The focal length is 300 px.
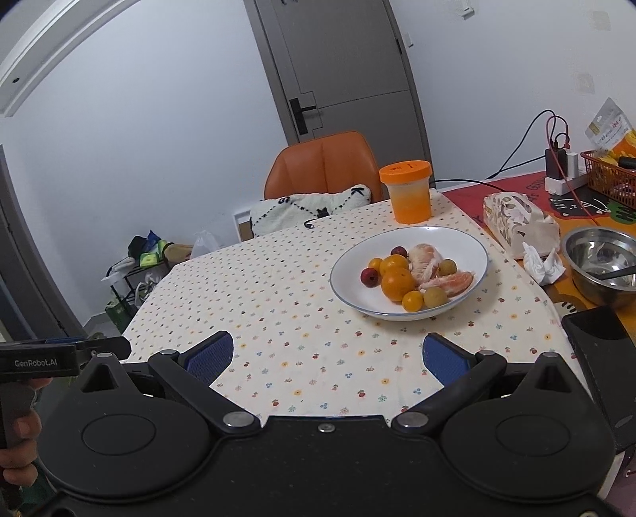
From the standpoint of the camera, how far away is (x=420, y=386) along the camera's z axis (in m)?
0.25

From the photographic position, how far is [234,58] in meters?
1.45

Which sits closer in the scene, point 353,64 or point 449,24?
point 449,24

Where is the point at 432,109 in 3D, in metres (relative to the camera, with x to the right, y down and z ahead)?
(0.618, -0.901, 1.496)

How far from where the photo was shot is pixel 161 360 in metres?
0.08

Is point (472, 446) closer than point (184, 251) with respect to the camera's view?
Yes

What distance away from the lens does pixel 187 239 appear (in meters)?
1.95

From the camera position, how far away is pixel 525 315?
270 millimetres

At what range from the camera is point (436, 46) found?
1.11 m

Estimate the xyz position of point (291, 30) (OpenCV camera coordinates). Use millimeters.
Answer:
(-211, -1411, 1391)

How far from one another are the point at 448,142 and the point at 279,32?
1215 millimetres

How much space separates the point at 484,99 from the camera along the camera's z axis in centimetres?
96.7

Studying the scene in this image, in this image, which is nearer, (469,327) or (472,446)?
(472,446)

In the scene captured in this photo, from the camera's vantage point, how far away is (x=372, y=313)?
307 millimetres

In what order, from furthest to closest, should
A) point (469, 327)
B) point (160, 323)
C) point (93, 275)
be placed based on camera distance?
point (93, 275) > point (160, 323) > point (469, 327)

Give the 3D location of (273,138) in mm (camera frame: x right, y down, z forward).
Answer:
(-331, -775, 1713)

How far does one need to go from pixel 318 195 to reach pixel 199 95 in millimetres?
1217

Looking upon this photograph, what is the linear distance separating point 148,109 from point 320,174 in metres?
1.40

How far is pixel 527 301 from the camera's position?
283 mm

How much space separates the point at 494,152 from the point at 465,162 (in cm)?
29.9

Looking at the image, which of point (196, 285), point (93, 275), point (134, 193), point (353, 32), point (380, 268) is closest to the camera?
point (380, 268)

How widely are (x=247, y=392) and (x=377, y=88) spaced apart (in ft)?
6.00

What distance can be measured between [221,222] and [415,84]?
5.170 ft
